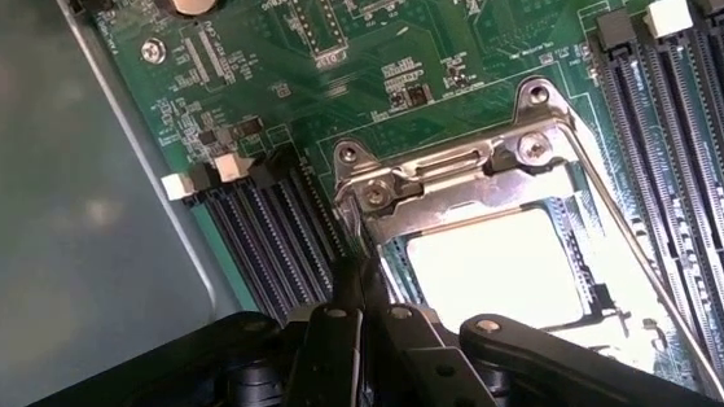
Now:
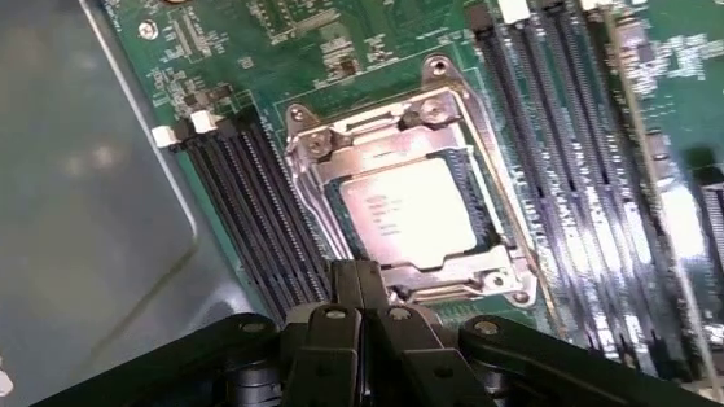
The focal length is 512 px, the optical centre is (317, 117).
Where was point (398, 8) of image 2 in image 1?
[487, 19]
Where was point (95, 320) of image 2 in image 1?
out of view
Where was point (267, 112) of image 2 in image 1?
[308, 151]
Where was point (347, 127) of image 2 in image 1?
[417, 171]
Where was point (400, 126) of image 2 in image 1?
[487, 169]
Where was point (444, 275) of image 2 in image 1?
hidden
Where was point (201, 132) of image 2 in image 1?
[227, 181]
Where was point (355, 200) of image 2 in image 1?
[425, 262]
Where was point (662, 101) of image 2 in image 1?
out of view
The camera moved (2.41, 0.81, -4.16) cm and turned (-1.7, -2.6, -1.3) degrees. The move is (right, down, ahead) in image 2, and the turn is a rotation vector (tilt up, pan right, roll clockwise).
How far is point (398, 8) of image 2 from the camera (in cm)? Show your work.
Match in image 1: (487, 19)
Lens distortion: small
With the camera's turn undone = (487, 19) rotated by (1.7, 2.6, 1.3) degrees = (517, 6)
Disparity in x = 517 - 398 = 119 px
Pixels from centre = 517 - 317 = 200 px
Depth = (focal length * move right - pixels from centre * move ahead) / disparity = (512 * 2.41 - 200 * (-4.16)) / 119 = (1233.92 - (-832)) / 119 = 2065.92 / 119 = 17.4 cm
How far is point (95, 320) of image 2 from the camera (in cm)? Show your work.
Match in image 1: out of view, so can't triangulate
Depth ~ 17.1 cm
